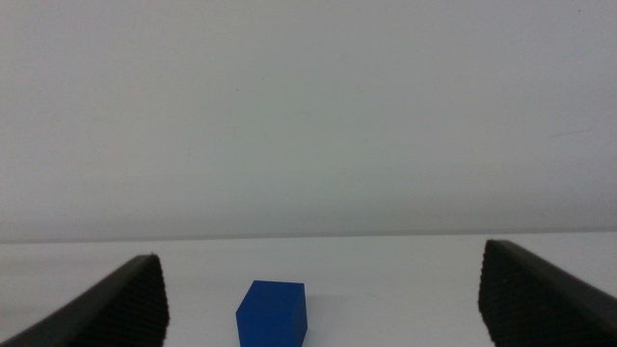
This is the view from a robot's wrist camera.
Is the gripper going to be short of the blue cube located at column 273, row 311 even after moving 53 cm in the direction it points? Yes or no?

no

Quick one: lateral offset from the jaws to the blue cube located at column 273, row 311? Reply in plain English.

Measured left/right from the fingertips, the blue cube located at column 273, row 311 sits 36 mm left.

